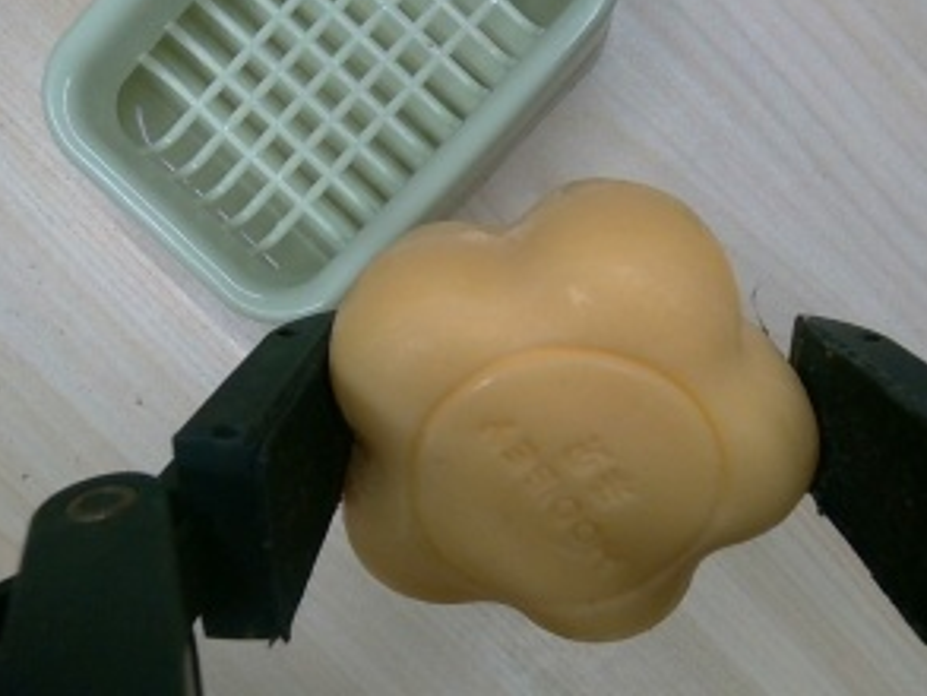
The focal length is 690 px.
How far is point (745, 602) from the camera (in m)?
0.189
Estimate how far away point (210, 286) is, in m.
0.152
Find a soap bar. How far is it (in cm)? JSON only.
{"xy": [577, 409], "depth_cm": 7.3}
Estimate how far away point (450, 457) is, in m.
0.076
